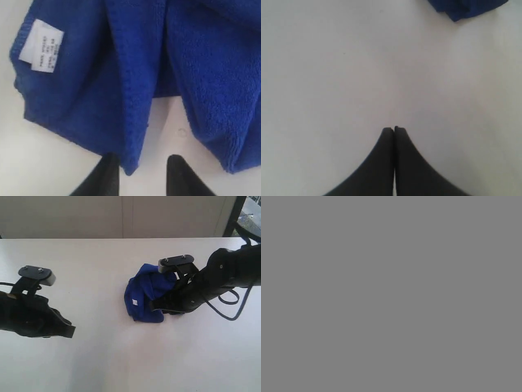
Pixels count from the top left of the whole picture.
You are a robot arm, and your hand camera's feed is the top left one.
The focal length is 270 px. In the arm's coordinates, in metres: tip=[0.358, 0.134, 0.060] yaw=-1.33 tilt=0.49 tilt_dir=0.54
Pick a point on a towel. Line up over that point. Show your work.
Towel: pixel (186, 64)
Spot straight below the gripper: (152, 162)
Gap right in the image ≈ 0.020 m
Gap up in the image ≈ 0.058 m
Image right, in the arm's axes = (cos(yaw), sin(yaw)) = (cos(-1.33), sin(-1.33)) = (0.238, -0.971)
Image up, in the arm's axes = (-sin(yaw), cos(yaw)) = (0.971, 0.238)
Move = gap right × image right + gap up × image up = 0.020 × (0.238, -0.971) + 0.058 × (0.971, 0.238) = (0.061, -0.006) m
Target = tip + move = (0.358, 0.134) + (0.061, -0.006) = (0.419, 0.128) m
Length of the move = √(0.061² + (-0.006)²) = 0.061 m
Already lined up (within 0.02 m)? 0.061 ≥ 0.02, so no
